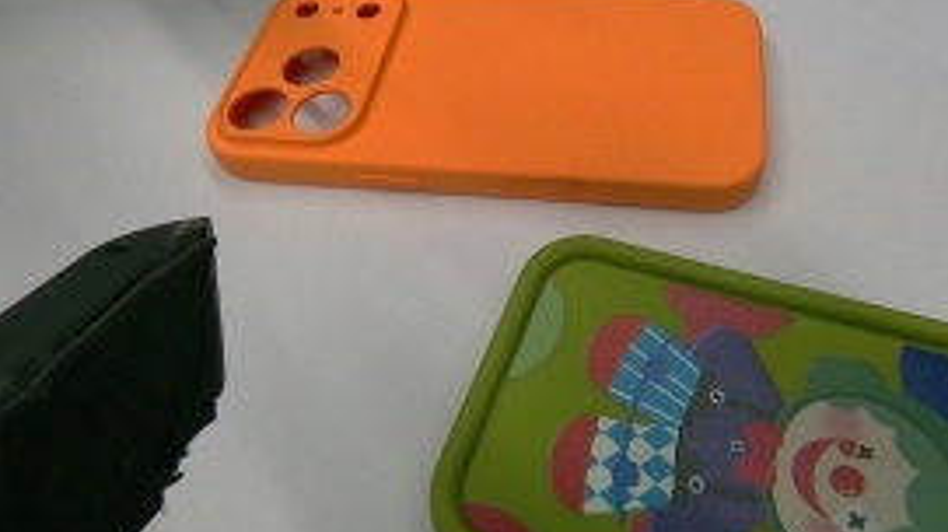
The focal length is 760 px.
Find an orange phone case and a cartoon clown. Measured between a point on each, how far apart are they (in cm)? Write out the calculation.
Orange phone case: at (508, 89), depth ≈ 21.0 cm
Cartoon clown: at (750, 449), depth ≈ 14.3 cm
Offset in the image plane ≈ 8.9 cm
Depth offset = 21.0 - 14.3 = 6.7 cm
Straight-line distance = √(offset in the image plane² + depth offset²) = √(8.9² + 6.7²) = 11.1 cm
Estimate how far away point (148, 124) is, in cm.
23.3
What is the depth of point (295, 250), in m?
0.20
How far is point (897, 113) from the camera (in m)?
0.21
